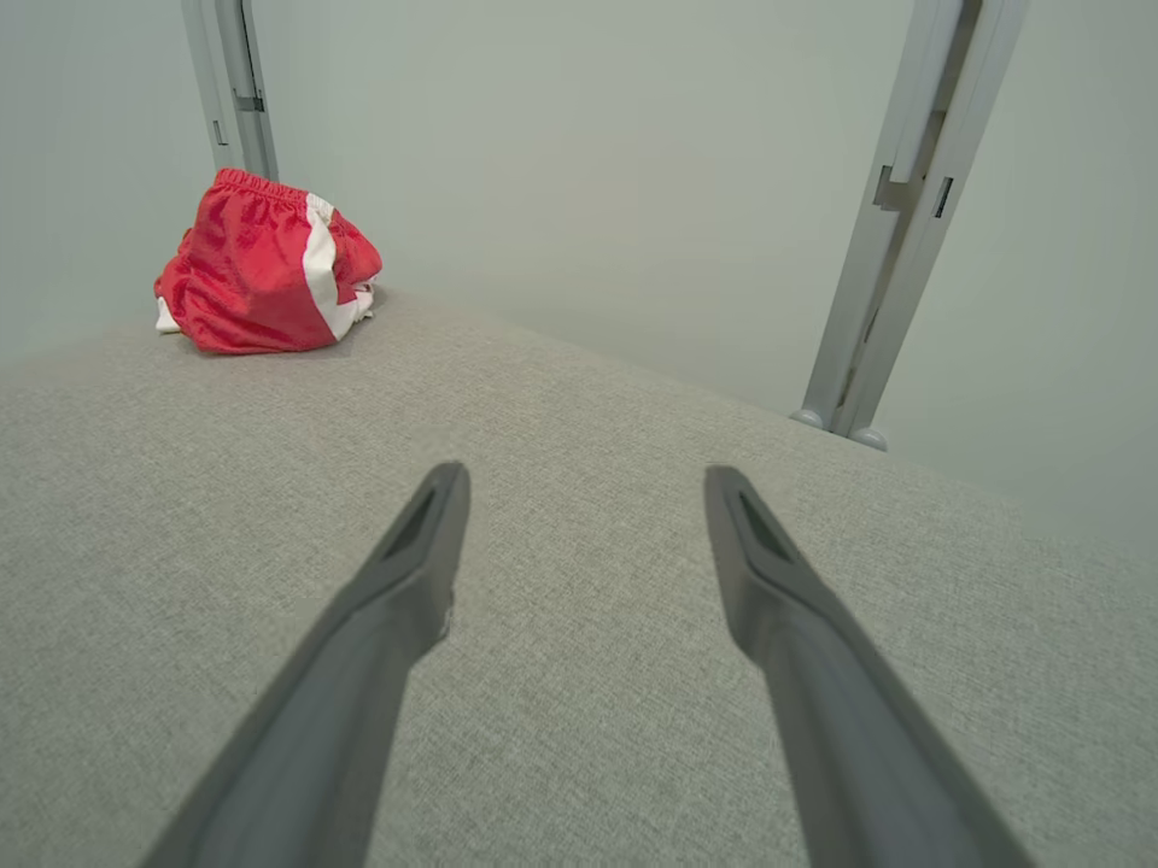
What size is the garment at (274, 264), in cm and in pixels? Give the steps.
True span ≈ 13.1 cm
Edge pixels: (238, 353), (305, 191)
Apparent span = √((305 - 238)² + (353 - 191)²) = 175 px
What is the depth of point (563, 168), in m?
0.747
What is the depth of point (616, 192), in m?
0.720
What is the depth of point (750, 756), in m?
0.195
